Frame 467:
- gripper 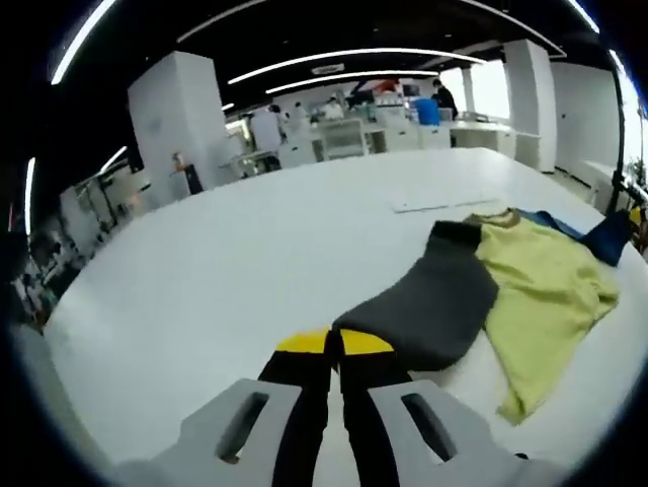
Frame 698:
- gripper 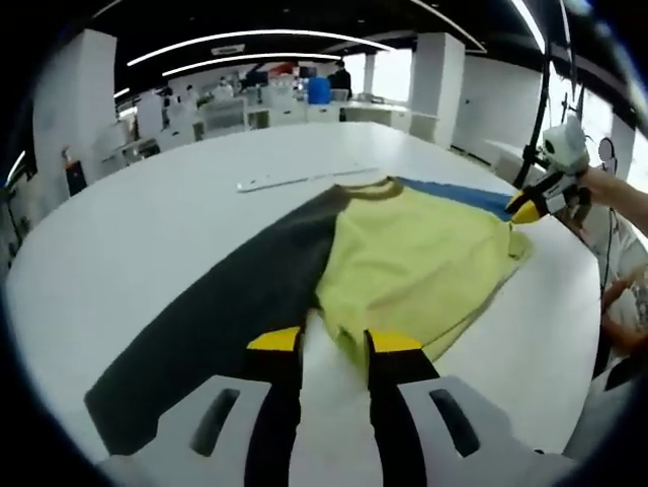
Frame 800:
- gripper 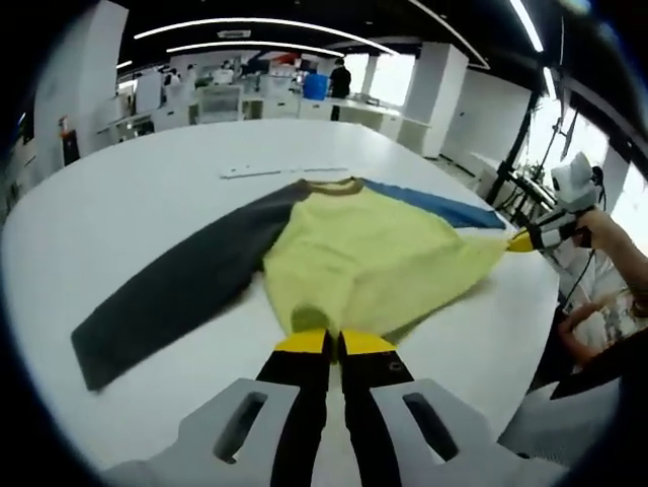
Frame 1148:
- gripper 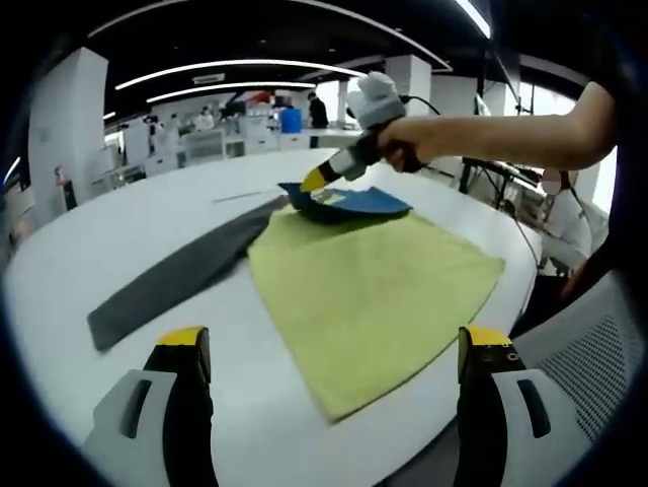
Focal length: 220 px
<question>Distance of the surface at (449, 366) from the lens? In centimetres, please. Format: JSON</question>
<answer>{"result_cm": 16}</answer>
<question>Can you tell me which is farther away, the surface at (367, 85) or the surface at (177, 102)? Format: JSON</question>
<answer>{"result": "surface at (177, 102)"}</answer>
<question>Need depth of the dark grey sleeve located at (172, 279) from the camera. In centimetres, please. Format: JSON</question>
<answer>{"result_cm": 23}</answer>
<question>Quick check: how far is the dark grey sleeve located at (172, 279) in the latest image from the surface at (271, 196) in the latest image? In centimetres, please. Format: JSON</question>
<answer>{"result_cm": 32}</answer>
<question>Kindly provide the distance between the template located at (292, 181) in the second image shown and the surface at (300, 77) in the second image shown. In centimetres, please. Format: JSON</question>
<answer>{"result_cm": 517}</answer>
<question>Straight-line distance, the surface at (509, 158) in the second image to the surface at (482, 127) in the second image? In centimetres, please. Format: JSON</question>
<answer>{"result_cm": 299}</answer>
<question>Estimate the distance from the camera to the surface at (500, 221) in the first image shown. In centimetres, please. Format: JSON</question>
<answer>{"result_cm": 34}</answer>
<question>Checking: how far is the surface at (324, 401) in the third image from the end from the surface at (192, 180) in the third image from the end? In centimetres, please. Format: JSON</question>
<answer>{"result_cm": 47}</answer>
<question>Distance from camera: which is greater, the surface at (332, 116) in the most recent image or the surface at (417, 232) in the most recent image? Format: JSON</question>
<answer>{"result": "surface at (332, 116) in the most recent image"}</answer>
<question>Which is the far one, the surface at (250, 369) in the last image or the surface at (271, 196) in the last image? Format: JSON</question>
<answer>{"result": "surface at (271, 196) in the last image"}</answer>
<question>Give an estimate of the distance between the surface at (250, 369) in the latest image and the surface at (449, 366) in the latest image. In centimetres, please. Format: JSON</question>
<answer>{"result_cm": 19}</answer>
